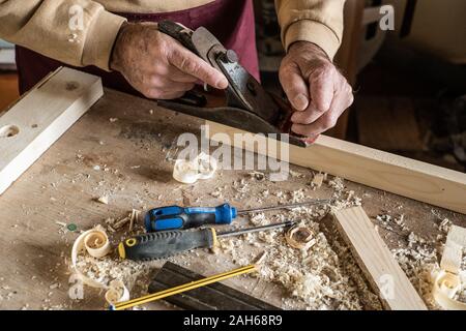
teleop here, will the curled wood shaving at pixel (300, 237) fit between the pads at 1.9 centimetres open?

Nope.

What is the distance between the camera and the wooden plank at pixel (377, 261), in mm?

About 921 millimetres.

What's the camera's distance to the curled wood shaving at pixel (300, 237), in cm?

About 94.9 centimetres.

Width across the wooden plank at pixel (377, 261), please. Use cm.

About 3.6 centimetres.

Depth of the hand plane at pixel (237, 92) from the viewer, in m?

About 1.015 metres.

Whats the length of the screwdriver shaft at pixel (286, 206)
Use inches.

About 4.4 inches.

